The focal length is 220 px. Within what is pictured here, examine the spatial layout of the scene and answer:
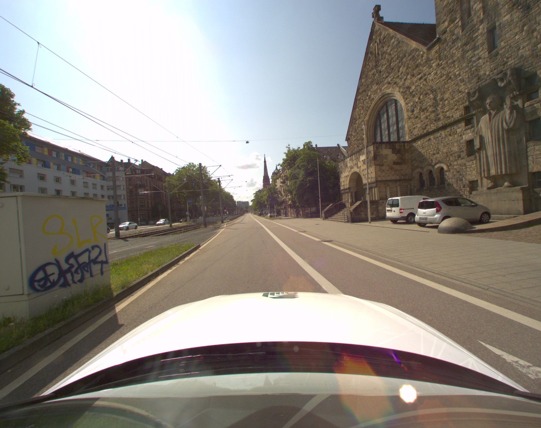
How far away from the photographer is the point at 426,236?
29.7 feet

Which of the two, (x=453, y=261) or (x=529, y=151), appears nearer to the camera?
(x=453, y=261)

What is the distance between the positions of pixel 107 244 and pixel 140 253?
4935mm

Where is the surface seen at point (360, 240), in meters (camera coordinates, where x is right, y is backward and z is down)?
(4.08, -9.67, 1.18)

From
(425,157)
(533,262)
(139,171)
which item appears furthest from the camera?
(139,171)

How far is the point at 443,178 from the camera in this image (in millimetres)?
16559

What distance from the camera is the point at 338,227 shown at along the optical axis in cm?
1564

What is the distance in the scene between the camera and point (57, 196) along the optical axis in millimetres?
3594

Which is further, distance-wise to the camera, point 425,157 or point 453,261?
point 425,157

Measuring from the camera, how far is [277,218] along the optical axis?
39.9 m

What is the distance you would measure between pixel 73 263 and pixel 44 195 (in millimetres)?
1210

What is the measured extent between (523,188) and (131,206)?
3138 inches

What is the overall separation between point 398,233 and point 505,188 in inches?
289

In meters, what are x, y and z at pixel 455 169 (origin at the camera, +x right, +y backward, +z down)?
(13.32, -15.06, -3.16)

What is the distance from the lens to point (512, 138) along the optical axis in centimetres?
1146

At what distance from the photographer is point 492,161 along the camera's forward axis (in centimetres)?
1221

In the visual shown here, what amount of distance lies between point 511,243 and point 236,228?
18378mm

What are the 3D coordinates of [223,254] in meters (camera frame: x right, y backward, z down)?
(-1.76, -8.42, 1.52)

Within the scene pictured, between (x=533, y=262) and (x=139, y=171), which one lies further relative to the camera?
(x=139, y=171)

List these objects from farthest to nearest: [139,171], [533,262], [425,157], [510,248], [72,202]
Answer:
[139,171]
[425,157]
[510,248]
[533,262]
[72,202]

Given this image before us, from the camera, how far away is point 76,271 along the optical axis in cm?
390

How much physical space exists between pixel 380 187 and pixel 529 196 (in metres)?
9.17

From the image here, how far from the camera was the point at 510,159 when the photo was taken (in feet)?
37.9
